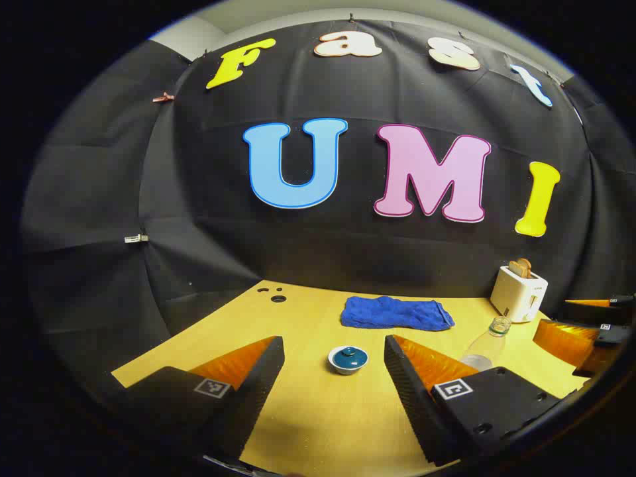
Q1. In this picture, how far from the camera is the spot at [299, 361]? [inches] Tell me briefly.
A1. Its depth is about 16.0 inches.

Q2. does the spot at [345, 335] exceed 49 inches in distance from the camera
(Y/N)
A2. N.

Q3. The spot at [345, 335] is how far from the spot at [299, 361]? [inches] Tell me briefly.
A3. About 6.6 inches.

